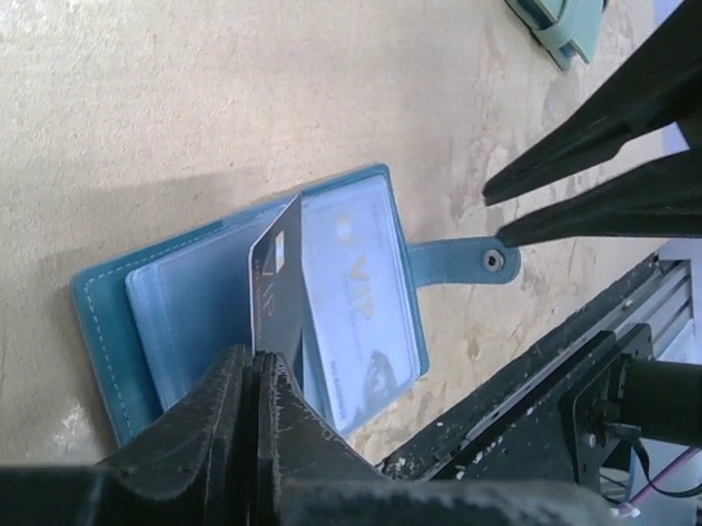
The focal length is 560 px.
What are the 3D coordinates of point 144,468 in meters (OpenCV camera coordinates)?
(-0.027, 0.026, 0.068)

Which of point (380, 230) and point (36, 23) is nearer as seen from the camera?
point (36, 23)

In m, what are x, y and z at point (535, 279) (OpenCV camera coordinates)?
(0.123, 0.011, 0.394)

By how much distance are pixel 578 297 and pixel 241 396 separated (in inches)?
15.89

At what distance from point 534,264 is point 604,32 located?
24.4cm

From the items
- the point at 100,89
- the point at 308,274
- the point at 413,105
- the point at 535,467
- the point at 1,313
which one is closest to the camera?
the point at 1,313

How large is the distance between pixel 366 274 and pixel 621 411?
12.75 inches

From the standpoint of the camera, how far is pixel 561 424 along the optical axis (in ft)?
1.353

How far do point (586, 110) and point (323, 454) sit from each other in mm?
168

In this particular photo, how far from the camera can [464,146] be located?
0.321 metres

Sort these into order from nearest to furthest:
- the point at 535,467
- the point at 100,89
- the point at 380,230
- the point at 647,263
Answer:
the point at 100,89 < the point at 380,230 < the point at 535,467 < the point at 647,263

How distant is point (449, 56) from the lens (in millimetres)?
309

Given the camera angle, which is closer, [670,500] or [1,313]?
[1,313]

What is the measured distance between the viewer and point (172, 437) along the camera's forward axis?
3.22 inches

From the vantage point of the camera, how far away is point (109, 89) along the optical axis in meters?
0.160

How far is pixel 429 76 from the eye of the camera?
0.295 metres

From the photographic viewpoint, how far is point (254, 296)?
14.3 centimetres

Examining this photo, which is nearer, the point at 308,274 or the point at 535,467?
the point at 308,274

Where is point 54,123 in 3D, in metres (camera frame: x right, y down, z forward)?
(-0.083, -0.039, 0.148)

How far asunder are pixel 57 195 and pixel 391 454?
19.1 cm

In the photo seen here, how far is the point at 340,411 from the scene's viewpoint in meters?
0.221

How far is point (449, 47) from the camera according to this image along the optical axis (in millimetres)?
311

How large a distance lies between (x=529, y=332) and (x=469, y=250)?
6.02 inches
